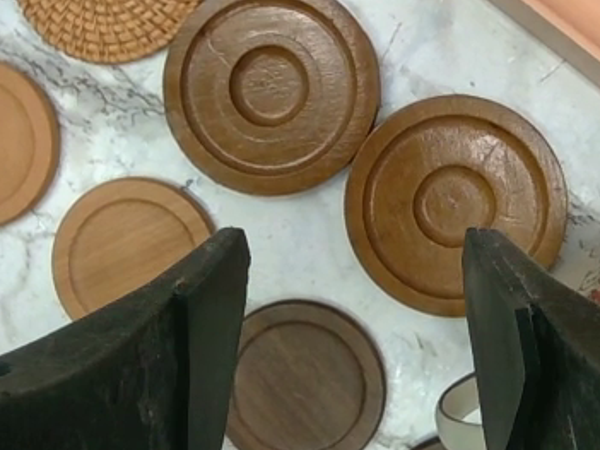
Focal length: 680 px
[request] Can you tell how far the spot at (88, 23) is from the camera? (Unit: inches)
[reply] Approximately 14.0 in.
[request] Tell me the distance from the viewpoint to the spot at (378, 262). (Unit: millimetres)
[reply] Estimated at 334 mm.
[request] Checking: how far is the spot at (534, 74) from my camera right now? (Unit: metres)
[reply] Approximately 0.320 m.
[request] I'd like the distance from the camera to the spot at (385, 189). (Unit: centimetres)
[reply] 33.2 cm from the camera.
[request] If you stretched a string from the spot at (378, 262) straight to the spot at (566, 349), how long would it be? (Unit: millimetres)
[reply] roughly 257 mm
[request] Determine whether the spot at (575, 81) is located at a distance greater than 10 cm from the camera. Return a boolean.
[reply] true
